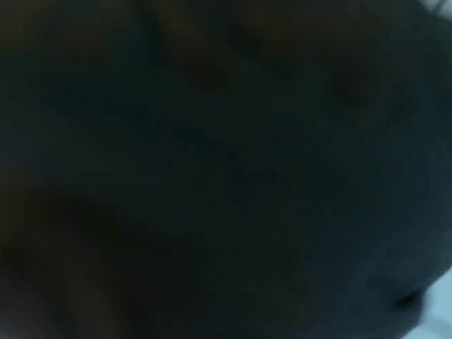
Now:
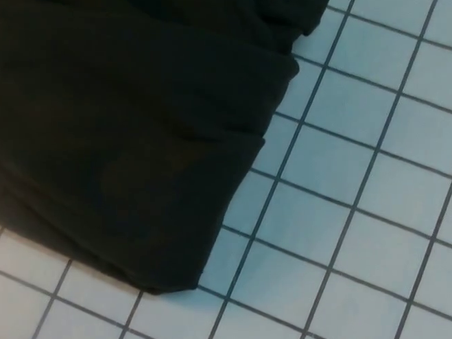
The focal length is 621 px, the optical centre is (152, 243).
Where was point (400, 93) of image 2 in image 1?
out of view
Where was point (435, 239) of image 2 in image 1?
out of view
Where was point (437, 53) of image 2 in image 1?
out of view
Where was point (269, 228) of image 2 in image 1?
out of view
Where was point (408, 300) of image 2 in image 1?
out of view
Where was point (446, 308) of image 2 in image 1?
out of view
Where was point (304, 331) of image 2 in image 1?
out of view
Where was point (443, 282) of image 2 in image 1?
out of view
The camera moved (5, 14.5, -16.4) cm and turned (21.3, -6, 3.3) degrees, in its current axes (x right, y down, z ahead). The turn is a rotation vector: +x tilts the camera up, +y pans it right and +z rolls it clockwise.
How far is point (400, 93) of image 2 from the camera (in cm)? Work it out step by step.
In image 1: out of view, so can't triangulate
Estimated depth ≈ 37.3 cm
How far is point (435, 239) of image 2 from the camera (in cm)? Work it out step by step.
In image 1: out of view, so can't triangulate
Estimated depth ≈ 35.2 cm
